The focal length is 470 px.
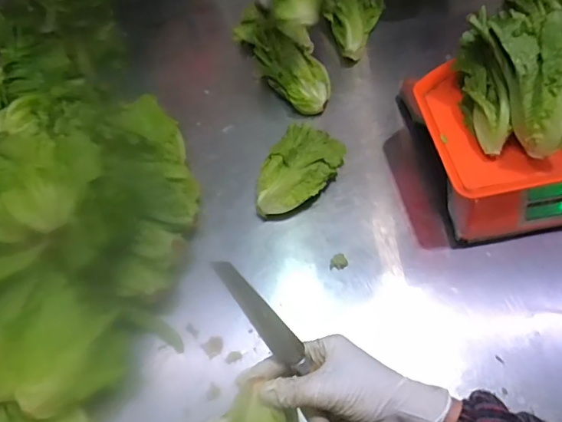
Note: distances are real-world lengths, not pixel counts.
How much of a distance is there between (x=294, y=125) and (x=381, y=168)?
0.510ft

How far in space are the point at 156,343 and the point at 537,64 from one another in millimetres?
588

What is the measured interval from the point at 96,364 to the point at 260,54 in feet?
1.713

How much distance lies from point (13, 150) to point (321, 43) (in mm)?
546

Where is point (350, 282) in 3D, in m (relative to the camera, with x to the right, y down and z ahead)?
(0.100, 0.102, 0.670)

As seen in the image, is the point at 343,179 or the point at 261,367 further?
the point at 343,179

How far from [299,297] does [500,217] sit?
0.294 metres

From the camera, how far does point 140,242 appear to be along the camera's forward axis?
640 millimetres

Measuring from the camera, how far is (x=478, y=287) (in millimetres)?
645

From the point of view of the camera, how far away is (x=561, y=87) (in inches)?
21.09

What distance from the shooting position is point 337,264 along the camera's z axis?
678 mm

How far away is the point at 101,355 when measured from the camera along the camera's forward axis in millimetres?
575

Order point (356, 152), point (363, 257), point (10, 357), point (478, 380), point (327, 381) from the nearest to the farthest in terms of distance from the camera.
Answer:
point (327, 381) → point (10, 357) → point (478, 380) → point (363, 257) → point (356, 152)

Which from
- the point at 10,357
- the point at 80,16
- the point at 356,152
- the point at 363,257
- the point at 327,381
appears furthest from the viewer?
the point at 80,16

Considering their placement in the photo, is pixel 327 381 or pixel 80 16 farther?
pixel 80 16

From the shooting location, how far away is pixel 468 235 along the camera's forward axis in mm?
645

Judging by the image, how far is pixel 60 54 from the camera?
834 millimetres

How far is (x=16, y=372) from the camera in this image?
1.738 ft

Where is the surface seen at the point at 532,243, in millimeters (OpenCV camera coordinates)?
(360, 47, 672)

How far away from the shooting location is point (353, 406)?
386 millimetres

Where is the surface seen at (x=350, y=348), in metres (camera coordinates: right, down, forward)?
(0.060, 0.120, 0.410)

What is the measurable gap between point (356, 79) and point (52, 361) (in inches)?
25.63
